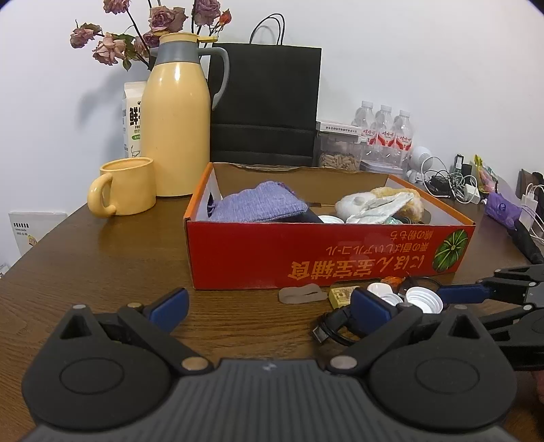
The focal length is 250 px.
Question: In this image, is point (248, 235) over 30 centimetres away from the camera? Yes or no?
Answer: no

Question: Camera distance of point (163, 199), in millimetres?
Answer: 431 millimetres

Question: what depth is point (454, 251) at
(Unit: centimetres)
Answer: 24.8 centimetres

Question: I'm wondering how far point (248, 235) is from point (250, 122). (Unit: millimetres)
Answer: 421 millimetres

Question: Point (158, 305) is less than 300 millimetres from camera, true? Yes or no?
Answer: yes

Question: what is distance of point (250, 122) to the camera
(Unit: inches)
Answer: 21.3 inches

